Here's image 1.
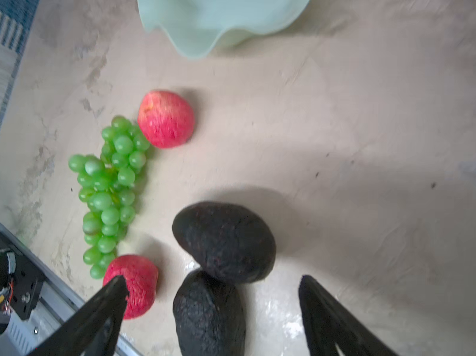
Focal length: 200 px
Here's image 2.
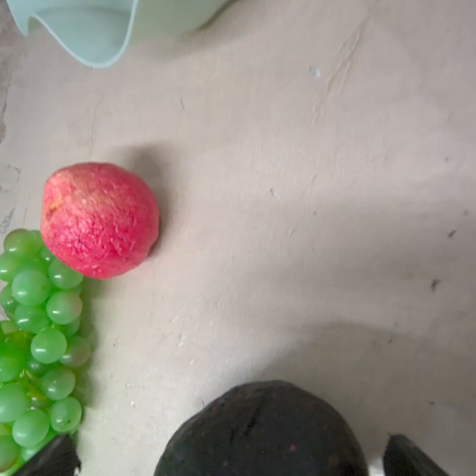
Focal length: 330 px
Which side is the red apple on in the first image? left
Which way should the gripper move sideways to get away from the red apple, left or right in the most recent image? right
